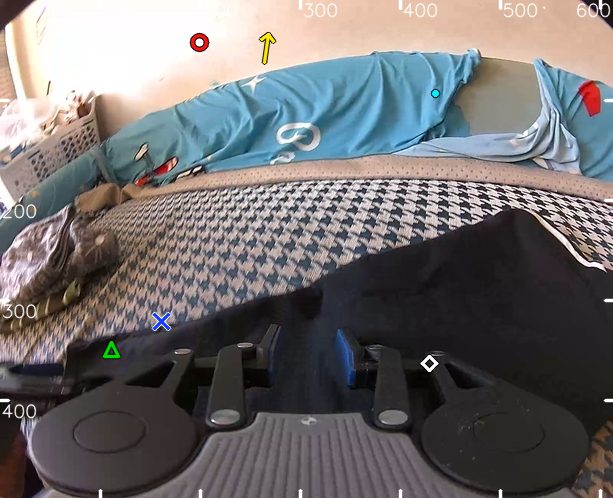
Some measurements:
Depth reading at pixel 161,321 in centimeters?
about 25.1 centimetres
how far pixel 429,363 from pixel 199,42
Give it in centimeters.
about 66.2 centimetres
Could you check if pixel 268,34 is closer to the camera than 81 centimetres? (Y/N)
Y
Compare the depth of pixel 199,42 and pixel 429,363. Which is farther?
pixel 199,42
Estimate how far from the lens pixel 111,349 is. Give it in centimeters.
about 22.0 centimetres
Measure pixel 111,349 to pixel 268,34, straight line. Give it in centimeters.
about 53.7 centimetres
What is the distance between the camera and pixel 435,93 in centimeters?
about 29.4 centimetres
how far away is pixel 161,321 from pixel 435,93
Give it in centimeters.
about 41.5 centimetres
